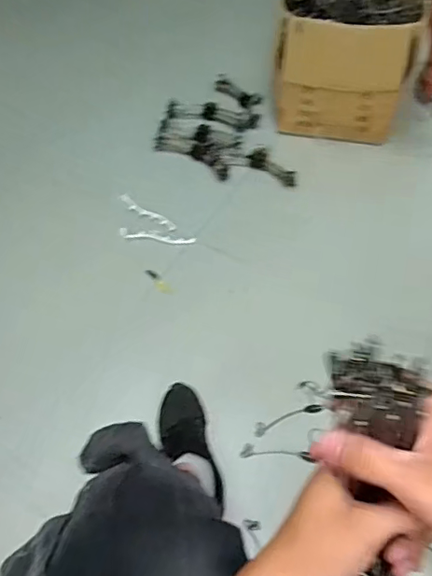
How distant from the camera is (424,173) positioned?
1.63 meters

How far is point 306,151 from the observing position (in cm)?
160.0

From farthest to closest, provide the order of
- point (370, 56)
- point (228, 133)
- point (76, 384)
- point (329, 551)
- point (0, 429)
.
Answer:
point (228, 133) → point (370, 56) → point (76, 384) → point (0, 429) → point (329, 551)

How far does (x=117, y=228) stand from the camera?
4.694 feet

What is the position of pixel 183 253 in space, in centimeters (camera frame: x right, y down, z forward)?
(-9.0, -9.5, 144.4)

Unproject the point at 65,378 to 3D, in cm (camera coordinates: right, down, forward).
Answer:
(-38.1, 23.0, 131.9)

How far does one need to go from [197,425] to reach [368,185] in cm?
102.1

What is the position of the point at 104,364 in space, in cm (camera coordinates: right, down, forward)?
(-29.1, 20.1, 136.1)

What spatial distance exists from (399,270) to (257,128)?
0.65 metres

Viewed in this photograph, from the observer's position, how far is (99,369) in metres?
1.35

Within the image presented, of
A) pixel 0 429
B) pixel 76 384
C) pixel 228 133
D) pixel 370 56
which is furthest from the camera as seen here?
pixel 228 133

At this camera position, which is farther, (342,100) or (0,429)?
(342,100)

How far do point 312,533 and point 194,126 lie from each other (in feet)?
5.04

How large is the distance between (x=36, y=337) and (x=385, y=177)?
3.671 ft

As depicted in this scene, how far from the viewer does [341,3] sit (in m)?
1.54

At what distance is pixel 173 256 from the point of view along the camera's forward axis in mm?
1433

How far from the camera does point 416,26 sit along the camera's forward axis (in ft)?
4.74

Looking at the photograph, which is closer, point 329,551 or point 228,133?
point 329,551

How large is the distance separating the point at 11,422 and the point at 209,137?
40.44 inches

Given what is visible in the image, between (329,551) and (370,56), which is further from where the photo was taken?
(370,56)

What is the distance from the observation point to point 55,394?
1297 mm

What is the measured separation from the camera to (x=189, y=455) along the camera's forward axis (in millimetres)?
811

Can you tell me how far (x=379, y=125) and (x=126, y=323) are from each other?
95.8cm
